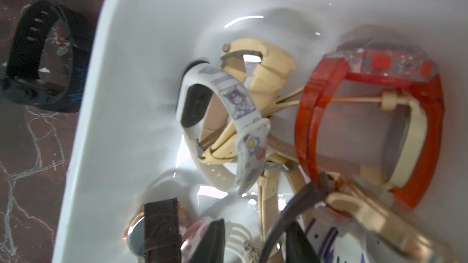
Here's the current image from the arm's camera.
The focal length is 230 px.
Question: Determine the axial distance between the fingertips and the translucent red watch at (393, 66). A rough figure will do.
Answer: The translucent red watch at (393, 66): 2 centimeters.

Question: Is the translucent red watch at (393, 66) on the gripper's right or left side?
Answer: It's right for the translucent red watch at (393, 66).

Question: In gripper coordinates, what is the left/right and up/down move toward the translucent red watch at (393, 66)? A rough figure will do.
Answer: Move the gripper 5 centimeters to the right and 6 centimeters up.

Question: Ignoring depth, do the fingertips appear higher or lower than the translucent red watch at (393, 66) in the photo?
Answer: The fingertips are lower in the photo.

